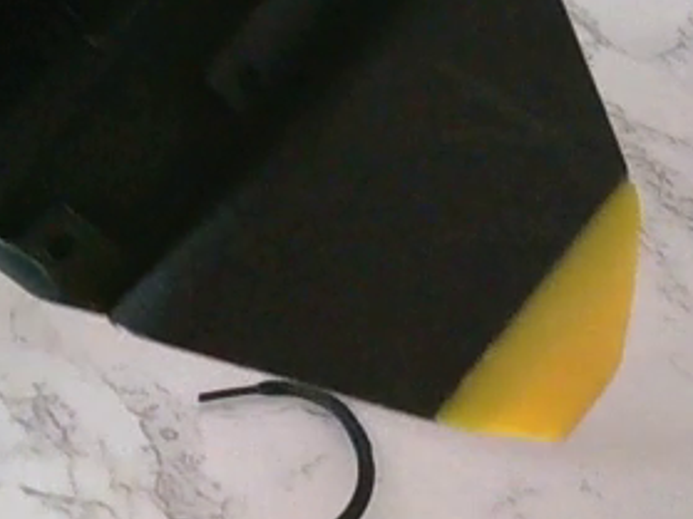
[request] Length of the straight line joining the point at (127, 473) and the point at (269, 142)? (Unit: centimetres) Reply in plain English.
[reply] The straight-line distance between the point at (127, 473) and the point at (269, 142) is 18.2 centimetres.
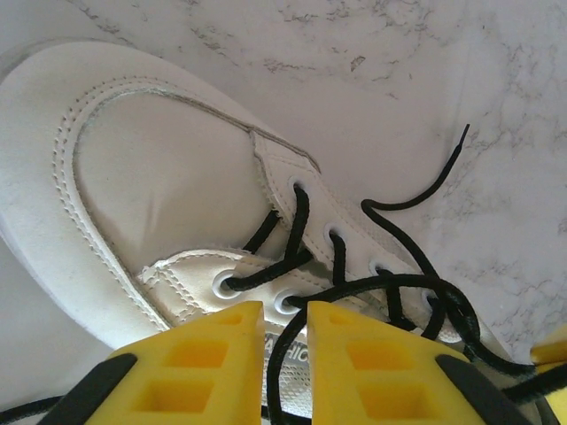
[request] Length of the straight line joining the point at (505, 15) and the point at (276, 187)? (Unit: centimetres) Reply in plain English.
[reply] The straight-line distance between the point at (505, 15) and the point at (276, 187) is 31.7 centimetres.
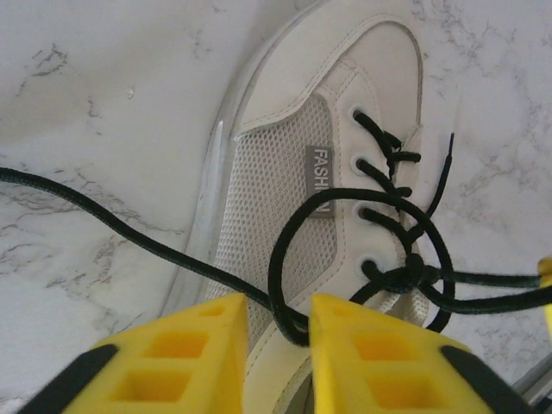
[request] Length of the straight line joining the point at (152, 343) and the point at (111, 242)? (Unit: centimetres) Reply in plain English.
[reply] The straight-line distance between the point at (152, 343) and the point at (111, 242) is 7.6 centimetres.
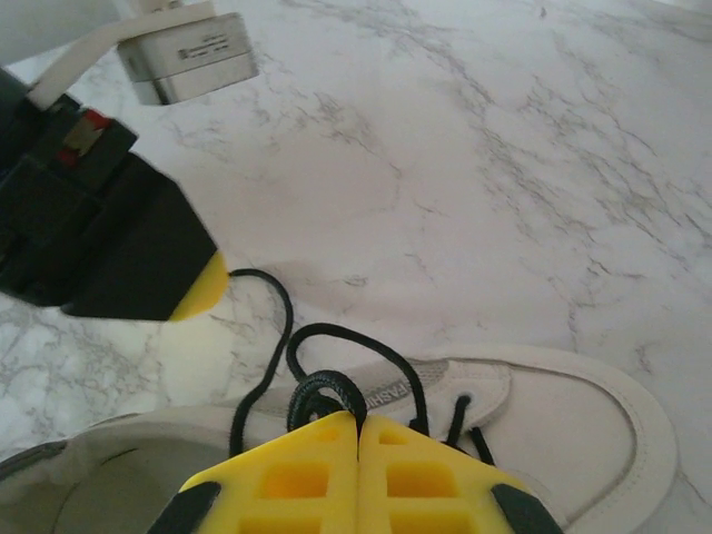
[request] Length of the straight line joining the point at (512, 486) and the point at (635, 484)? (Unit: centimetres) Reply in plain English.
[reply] The straight-line distance between the point at (512, 486) and the point at (635, 484) is 16.0 centimetres.
